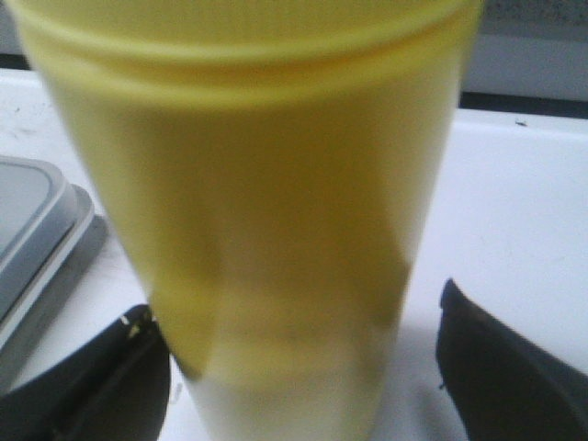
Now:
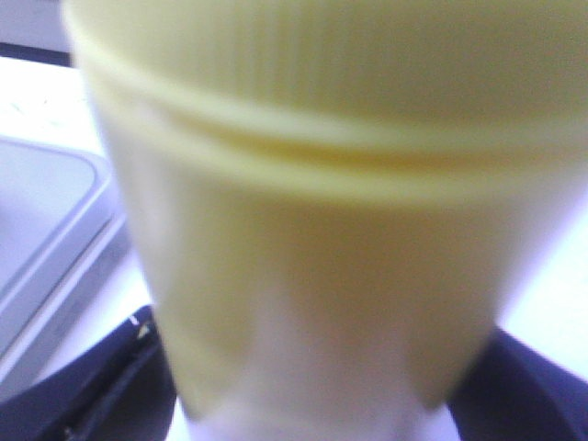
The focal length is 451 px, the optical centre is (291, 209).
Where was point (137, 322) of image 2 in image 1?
on the gripper
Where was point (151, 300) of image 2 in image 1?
[122, 306]
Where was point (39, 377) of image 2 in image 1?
[16, 388]
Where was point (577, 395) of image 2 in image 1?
on the gripper
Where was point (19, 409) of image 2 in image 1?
on the gripper
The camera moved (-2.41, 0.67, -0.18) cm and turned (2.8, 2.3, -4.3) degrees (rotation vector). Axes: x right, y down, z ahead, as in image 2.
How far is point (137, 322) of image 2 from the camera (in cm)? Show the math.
Match in image 1: it moves with the camera, so can't triangulate
Depth by eye ≈ 10.0 cm
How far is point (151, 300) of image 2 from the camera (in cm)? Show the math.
Match in image 1: (122, 306)
Lens distortion: small
Without the rotation = (122, 306) rotated by (-2.8, -2.3, 4.3) degrees = (91, 317)
Disparity in x = 91 - 151 = -60 px
Pixels from centre = 91 - 291 = -200 px
Depth = (focal length × move right - pixels from centre × move ahead) / disparity = (451 × (-2.41) - (-200) × (-0.18)) / (-60) = (-1086.91 - 36) / (-60) = -1122.91 / (-60) = 18.7 cm
